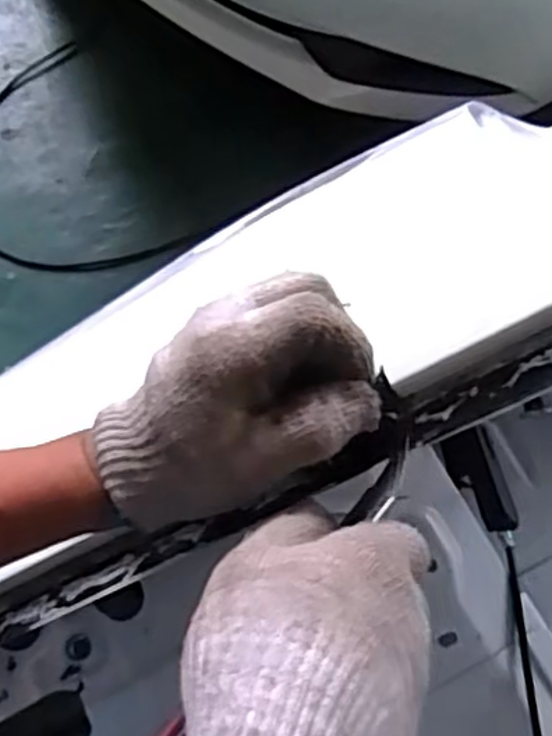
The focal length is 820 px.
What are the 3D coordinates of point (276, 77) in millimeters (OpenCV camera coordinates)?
(2, -529, 1475)

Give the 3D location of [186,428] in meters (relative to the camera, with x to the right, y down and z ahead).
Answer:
(-0.037, 0.025, 0.334)

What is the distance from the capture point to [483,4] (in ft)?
4.08

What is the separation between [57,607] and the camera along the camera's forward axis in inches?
17.53

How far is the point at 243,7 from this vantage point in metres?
1.38

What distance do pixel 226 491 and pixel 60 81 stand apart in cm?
159.9

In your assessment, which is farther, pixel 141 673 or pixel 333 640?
pixel 141 673

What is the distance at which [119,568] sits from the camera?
0.43 m

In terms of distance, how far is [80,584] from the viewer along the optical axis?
17.36 inches

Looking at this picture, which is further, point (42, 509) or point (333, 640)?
point (42, 509)

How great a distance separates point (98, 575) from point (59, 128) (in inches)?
56.99

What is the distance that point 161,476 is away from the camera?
0.35m

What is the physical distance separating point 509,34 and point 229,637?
49.75 inches

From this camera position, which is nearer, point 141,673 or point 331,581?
point 331,581

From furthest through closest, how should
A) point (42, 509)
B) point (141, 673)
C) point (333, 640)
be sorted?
1. point (141, 673)
2. point (42, 509)
3. point (333, 640)

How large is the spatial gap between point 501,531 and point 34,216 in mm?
1322

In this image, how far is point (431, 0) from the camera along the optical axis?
4.066 feet

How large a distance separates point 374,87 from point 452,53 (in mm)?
141

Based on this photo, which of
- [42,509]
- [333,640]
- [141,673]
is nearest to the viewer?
[333,640]

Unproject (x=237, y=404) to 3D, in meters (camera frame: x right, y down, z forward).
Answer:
(-0.016, 0.015, 0.335)

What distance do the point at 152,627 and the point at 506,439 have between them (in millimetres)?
284

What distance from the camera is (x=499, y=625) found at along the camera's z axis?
1.593ft

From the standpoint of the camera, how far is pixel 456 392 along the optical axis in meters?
0.36
